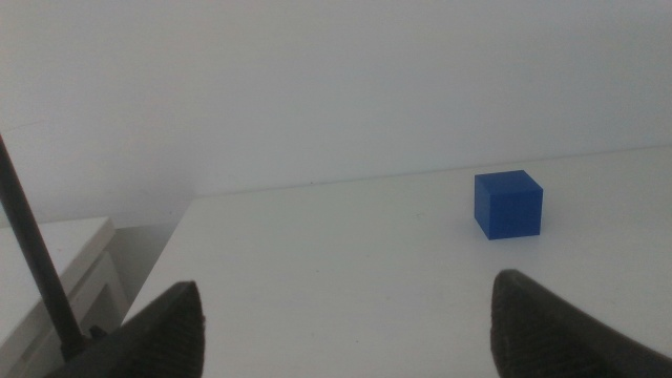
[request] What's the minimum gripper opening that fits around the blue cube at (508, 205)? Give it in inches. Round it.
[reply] 3 inches
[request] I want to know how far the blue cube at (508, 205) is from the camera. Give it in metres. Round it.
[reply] 0.46 metres
